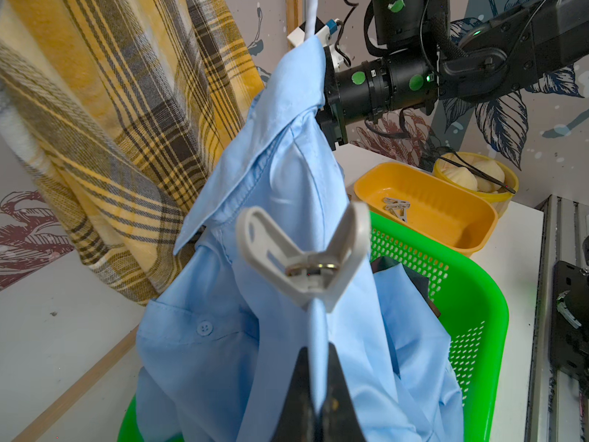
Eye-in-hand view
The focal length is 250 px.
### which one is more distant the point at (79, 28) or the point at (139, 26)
the point at (139, 26)

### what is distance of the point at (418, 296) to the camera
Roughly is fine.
241 millimetres

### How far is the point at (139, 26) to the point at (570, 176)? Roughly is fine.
791 millimetres

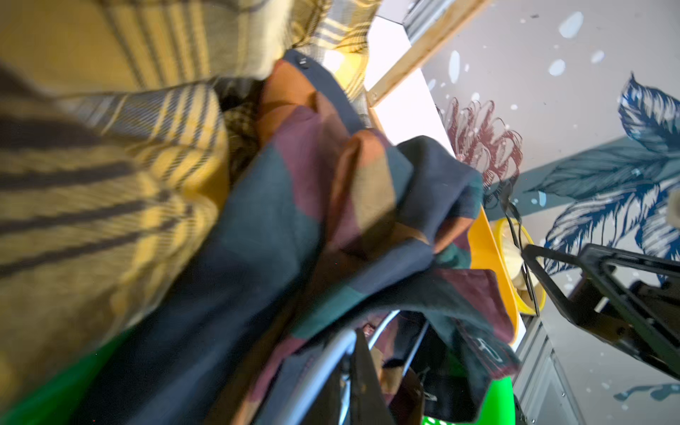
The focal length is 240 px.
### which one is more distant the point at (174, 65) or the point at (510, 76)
the point at (510, 76)

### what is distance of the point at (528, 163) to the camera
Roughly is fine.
506 millimetres

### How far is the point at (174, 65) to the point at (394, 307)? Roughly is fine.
150 millimetres

